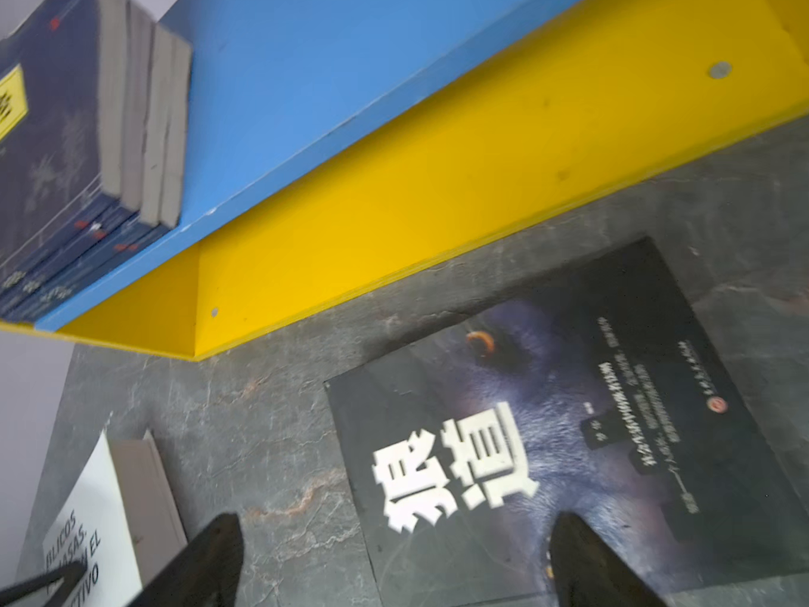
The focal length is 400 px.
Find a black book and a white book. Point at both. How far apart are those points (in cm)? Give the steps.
Black book: pixel (569, 403), depth: about 21.9 cm
White book: pixel (116, 527), depth: about 35.1 cm
Difference across the image: about 36.4 cm
Depth difference = 35.1 - 21.9 = 13.2 cm
Straight-line distance = sqrt(difference across the image^2 + depth difference^2) = sqrt(36.4^2 + 13.2^2) = 38.7 cm
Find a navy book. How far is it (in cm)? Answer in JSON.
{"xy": [16, 130], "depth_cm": 24.4}
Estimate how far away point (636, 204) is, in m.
0.235
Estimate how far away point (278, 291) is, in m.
0.361
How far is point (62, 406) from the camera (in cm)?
57.5
